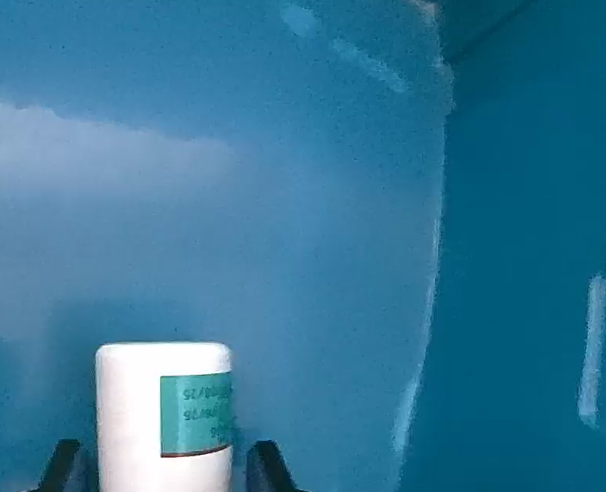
Q: Looking at this photo, is the spot at pixel (280,132) farther from the camera than the spot at pixel (452,133)? Reply YES or NO.
A: NO
Q: Is the spot at pixel (523,341) nearer than 2 inches to the camera or not? Reply YES or NO.
A: NO
Q: Report the depth value at the spot at pixel (447,147). Tell me briefly.
A: The spot at pixel (447,147) appears at a camera distance of 6.8 inches.
